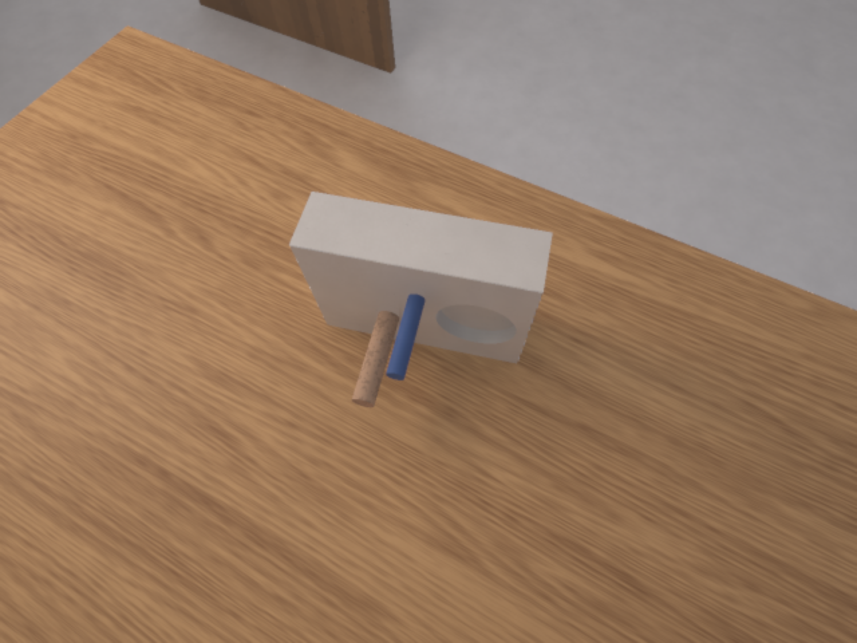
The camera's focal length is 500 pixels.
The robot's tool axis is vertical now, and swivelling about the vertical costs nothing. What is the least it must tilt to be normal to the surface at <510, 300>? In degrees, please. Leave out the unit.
90

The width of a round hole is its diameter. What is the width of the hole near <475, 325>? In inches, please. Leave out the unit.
2

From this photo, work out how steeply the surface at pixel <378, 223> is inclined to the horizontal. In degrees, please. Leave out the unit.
0

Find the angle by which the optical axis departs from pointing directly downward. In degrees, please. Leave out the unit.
26

